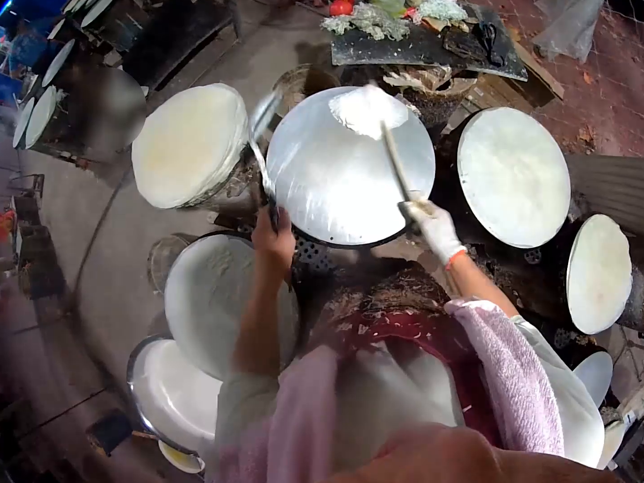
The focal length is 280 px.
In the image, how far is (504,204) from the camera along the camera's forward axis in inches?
22.66

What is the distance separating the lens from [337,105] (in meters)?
0.600

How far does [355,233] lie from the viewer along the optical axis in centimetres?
60.7

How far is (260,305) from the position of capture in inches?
16.60

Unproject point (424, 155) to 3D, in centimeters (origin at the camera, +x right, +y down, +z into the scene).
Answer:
(23.5, -20.5, 59.2)

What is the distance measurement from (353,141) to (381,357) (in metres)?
0.486

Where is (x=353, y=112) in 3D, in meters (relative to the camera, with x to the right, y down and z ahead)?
(0.067, -0.296, 0.585)

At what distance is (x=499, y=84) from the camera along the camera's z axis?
118.8cm

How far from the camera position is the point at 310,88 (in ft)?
3.672

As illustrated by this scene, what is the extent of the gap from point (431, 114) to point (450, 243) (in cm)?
58.9

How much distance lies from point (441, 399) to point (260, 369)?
0.310 meters

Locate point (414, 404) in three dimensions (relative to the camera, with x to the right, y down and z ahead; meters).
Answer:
(0.081, 0.147, 0.207)

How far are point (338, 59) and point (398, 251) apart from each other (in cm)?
104.4

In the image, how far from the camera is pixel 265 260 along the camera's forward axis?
419 millimetres

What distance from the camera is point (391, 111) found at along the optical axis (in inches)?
23.25

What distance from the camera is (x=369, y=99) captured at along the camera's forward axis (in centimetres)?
58.8
